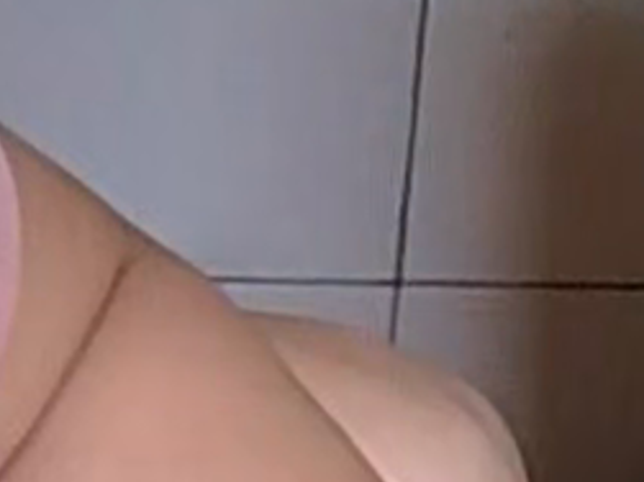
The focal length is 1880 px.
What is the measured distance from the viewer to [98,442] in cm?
34.6

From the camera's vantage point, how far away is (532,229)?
1043 mm

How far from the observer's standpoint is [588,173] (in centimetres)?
102.3

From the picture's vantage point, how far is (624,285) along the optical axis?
1007 mm

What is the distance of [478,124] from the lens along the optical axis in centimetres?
107.4

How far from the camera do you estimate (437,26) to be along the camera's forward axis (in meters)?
1.093

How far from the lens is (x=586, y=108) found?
1.029 meters
